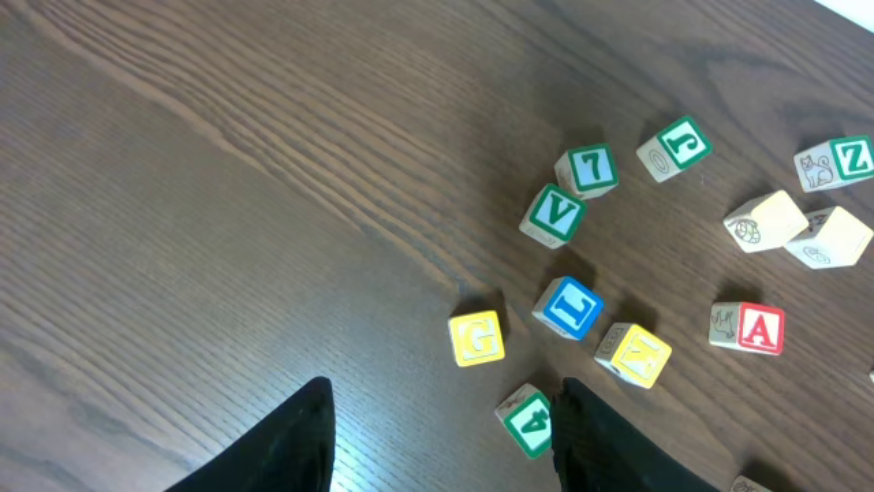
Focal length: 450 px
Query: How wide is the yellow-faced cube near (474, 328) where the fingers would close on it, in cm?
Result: 3.0 centimetres
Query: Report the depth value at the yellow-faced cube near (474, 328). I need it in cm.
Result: 27.6 centimetres
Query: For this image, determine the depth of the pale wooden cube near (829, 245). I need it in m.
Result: 0.292 metres
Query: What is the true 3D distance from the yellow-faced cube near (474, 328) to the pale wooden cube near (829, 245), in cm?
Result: 24.4 centimetres
